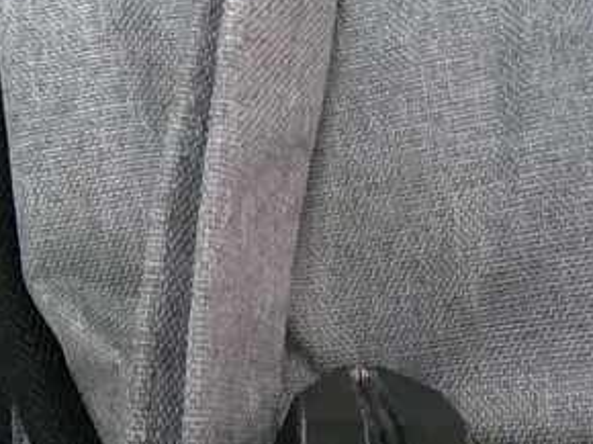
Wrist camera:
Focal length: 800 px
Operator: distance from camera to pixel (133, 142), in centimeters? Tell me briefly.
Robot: In this image, the depth of pixel (133, 142) is roughly 10.2cm.
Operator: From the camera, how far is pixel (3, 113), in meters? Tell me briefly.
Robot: From the viewpoint of this photo, pixel (3, 113) is 0.115m away.
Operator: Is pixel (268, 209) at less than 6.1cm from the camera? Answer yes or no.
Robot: no
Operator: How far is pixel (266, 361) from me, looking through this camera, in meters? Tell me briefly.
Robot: Along the camera's viewing axis, pixel (266, 361) is 0.091m out.
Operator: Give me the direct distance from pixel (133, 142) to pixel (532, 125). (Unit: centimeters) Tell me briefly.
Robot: Going straight from pixel (133, 142) to pixel (532, 125) covers 4.9cm.
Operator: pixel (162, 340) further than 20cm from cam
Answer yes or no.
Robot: no
